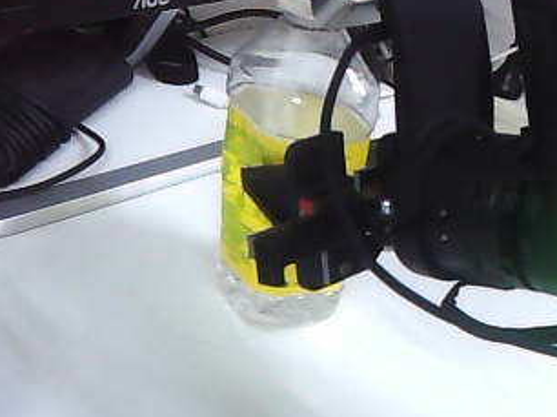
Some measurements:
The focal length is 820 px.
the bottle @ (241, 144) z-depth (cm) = 35.5
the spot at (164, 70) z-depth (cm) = 59.3
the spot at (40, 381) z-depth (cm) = 36.8
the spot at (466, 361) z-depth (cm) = 42.3
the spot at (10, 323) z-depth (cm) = 39.3
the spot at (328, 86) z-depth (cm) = 33.5
